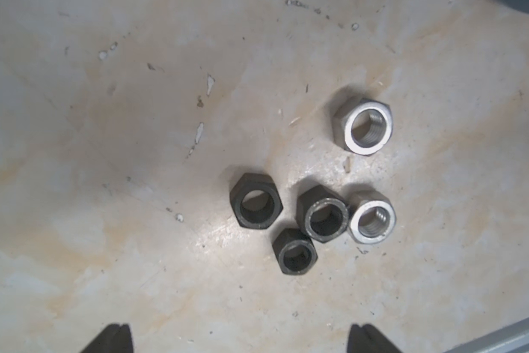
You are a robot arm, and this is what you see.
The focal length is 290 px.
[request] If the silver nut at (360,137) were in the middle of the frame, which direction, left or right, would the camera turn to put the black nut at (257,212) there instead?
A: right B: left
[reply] B
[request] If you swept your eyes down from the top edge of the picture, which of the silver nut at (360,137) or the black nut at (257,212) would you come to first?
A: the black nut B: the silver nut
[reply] B
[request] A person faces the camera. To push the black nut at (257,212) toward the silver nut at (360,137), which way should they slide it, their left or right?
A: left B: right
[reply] A
